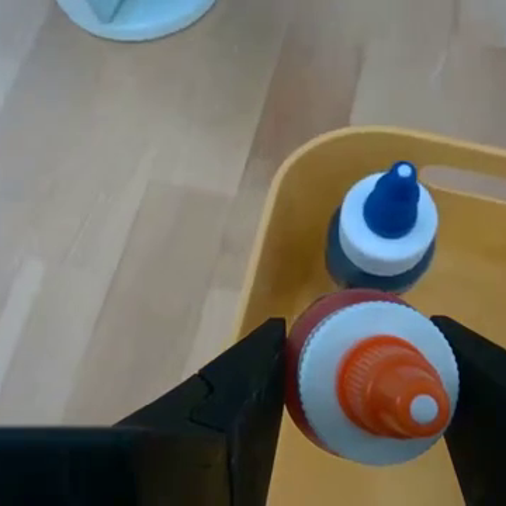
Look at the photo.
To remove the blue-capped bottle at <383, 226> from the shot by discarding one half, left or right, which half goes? Right
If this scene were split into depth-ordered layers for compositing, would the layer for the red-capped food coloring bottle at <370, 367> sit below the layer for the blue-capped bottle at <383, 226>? No
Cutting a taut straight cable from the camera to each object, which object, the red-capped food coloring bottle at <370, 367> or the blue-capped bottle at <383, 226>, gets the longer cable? The blue-capped bottle
